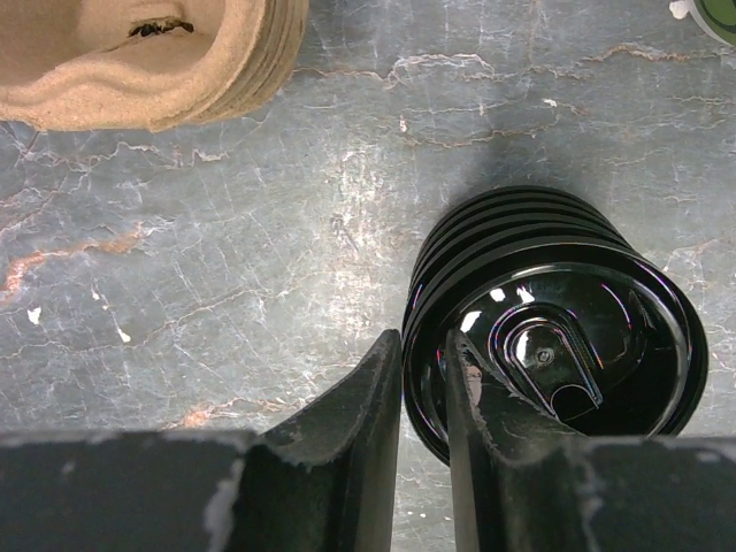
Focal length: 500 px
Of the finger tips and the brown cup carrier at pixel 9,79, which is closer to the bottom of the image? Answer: the finger tips
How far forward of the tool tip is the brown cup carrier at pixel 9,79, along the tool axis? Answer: ~5.0 centimetres
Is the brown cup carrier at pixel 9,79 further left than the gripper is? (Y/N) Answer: Y
